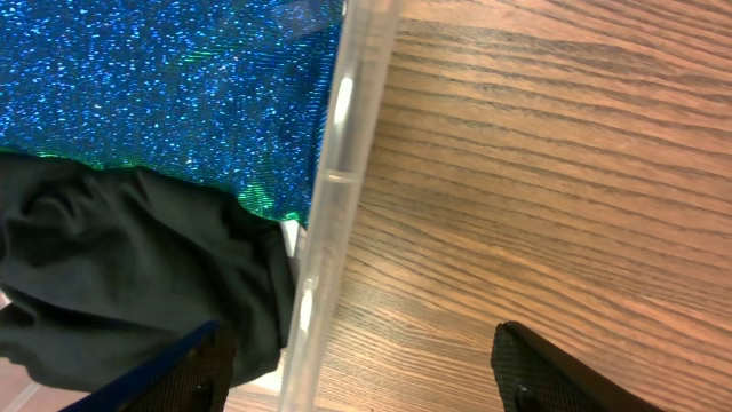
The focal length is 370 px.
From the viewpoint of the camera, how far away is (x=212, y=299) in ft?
0.679

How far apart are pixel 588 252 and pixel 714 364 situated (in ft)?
0.372

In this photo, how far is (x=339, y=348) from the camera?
26.7cm

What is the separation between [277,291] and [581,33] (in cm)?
21.6

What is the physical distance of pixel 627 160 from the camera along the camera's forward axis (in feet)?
0.644

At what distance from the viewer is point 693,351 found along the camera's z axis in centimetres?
22.9

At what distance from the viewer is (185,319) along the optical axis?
0.205 m

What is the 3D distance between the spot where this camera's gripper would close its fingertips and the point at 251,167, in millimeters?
113

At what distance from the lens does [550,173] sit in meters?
0.204

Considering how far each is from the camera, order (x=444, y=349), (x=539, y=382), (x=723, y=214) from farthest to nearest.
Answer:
(x=444, y=349) → (x=723, y=214) → (x=539, y=382)

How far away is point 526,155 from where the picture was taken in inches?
7.98

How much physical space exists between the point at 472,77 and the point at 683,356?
22.0cm

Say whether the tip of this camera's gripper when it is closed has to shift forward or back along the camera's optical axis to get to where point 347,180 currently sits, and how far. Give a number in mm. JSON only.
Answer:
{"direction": "forward", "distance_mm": 119}

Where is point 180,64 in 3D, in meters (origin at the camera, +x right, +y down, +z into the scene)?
(-0.084, -0.064, 0.169)

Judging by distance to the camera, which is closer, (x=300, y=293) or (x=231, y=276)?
(x=231, y=276)

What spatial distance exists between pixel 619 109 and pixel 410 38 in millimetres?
113

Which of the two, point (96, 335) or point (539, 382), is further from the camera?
point (96, 335)

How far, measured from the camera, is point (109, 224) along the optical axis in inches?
7.55

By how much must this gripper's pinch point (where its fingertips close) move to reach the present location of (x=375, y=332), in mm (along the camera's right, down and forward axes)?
(9, 54, 163)

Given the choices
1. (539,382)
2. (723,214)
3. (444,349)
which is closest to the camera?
(539,382)

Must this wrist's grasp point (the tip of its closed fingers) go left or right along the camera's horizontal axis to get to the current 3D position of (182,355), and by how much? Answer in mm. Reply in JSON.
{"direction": "left", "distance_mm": 34}

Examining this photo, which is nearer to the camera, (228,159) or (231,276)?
(228,159)

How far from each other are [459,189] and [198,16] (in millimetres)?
157

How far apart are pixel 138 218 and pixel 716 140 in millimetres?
299

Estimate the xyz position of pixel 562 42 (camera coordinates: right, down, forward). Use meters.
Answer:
(0.099, -0.080, 0.182)

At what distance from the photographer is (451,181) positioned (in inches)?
8.40

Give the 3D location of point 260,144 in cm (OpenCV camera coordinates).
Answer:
(-4.8, -2.8, 17.5)
